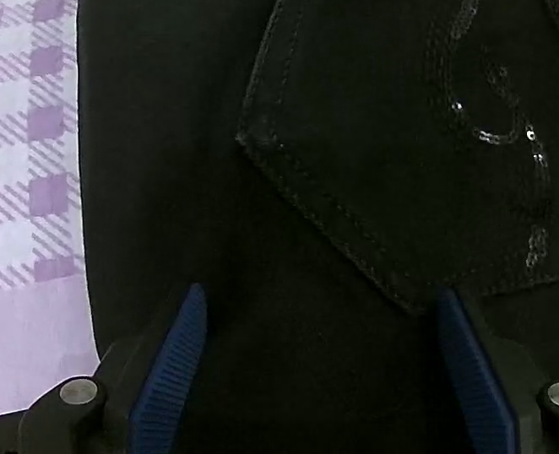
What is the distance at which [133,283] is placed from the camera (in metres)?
0.13

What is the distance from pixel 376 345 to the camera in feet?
0.40

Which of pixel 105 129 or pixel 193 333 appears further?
pixel 105 129

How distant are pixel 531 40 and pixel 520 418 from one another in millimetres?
127

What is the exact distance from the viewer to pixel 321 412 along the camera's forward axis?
0.379ft

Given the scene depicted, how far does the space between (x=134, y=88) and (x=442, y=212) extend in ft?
0.29

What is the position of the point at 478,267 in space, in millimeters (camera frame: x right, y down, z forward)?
(52, 12, 130)

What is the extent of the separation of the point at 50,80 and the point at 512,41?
15.5cm

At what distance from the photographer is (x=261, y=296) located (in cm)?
12.3

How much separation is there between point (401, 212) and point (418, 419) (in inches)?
2.08

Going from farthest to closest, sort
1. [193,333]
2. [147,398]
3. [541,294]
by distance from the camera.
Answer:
[541,294] → [193,333] → [147,398]

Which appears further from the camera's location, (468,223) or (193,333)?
(468,223)

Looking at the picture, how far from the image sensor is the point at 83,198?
13.6cm

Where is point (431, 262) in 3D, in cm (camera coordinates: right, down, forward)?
(3.8, 1.0, 12.9)

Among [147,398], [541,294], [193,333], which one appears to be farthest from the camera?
[541,294]

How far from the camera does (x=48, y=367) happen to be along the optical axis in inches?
5.03

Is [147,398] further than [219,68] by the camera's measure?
No

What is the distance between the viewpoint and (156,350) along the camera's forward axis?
93 mm

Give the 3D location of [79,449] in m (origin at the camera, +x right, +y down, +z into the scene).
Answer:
(-0.029, 0.033, 0.067)

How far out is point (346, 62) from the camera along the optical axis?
13.7 centimetres

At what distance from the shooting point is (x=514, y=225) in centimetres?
13.5

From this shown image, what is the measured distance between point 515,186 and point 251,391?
0.09 m

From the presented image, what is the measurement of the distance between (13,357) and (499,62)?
0.547ft
